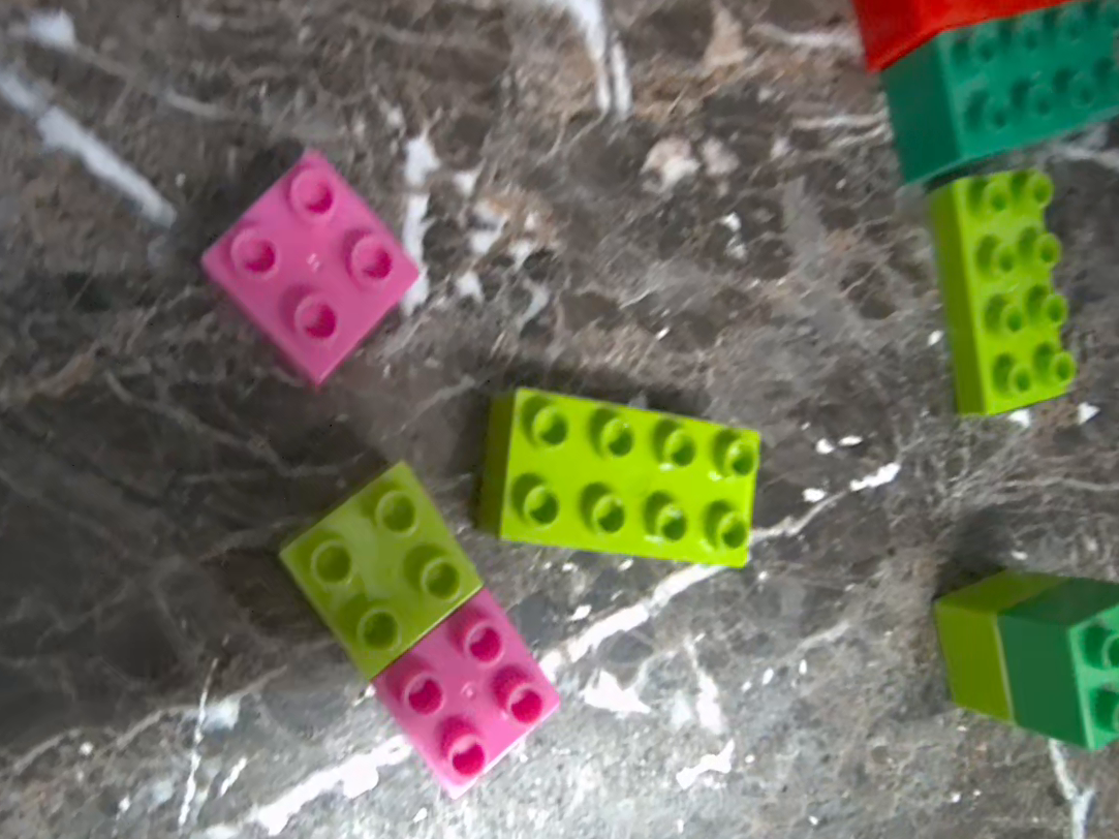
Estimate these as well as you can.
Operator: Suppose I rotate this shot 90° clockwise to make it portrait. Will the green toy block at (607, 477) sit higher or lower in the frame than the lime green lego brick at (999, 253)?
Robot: Higher
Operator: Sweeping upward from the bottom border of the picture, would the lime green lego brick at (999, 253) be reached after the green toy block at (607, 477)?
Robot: Yes
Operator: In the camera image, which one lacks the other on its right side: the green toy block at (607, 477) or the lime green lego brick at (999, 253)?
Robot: The lime green lego brick
